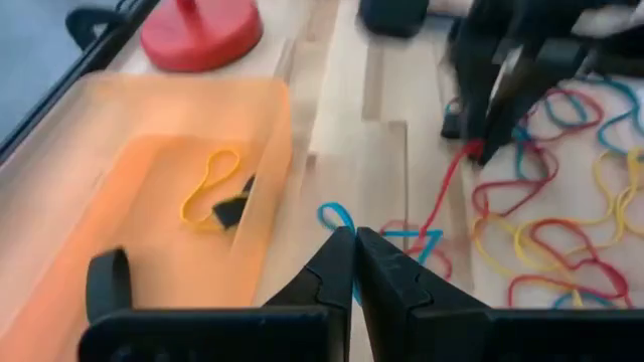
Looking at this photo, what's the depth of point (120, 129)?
31.1 cm

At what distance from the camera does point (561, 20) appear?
17.2 cm

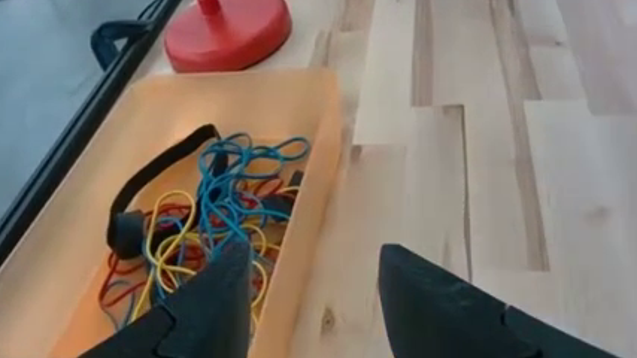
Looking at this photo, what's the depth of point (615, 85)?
38.9 cm

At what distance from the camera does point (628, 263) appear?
29.2 cm

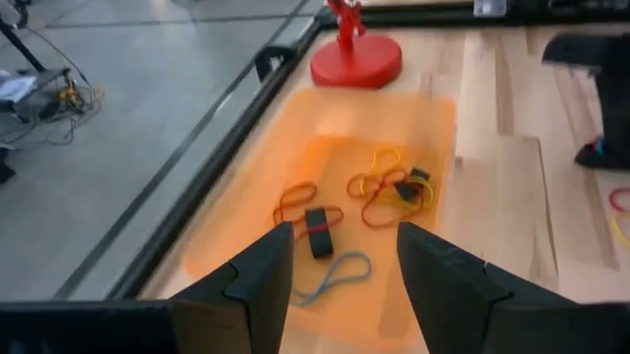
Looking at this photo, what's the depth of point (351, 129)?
40.7 cm

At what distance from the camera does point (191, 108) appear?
219.1 cm

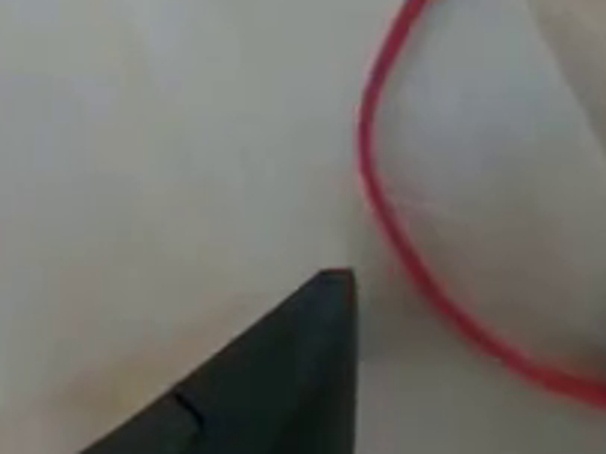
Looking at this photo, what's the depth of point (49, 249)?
12.5 cm

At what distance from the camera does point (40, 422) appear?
12.6 cm

